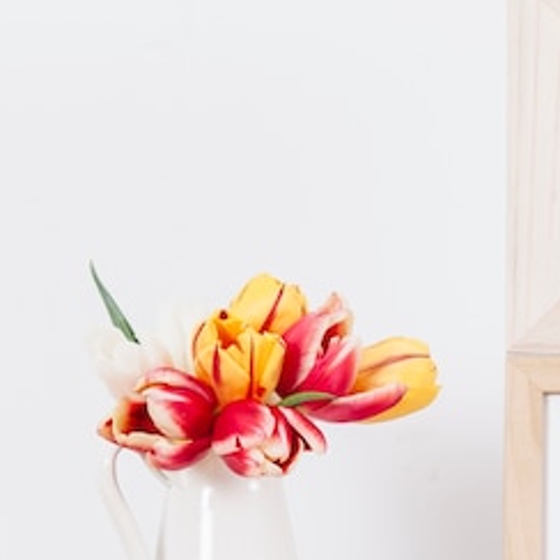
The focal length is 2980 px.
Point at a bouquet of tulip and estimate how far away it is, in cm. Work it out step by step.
Location: (253, 382)
Endpoints: (111, 386), (432, 368)
Size in pixels = √((432 − 111)² + (386 − 368)²) = 322 px
Physical size ≈ 15.7 cm
Depth = focal length × physical size / size in pixels = 2980 × 15.7 / 322 = 145.3 cm
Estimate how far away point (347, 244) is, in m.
1.680
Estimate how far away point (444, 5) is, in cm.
168.3
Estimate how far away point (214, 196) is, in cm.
167.7
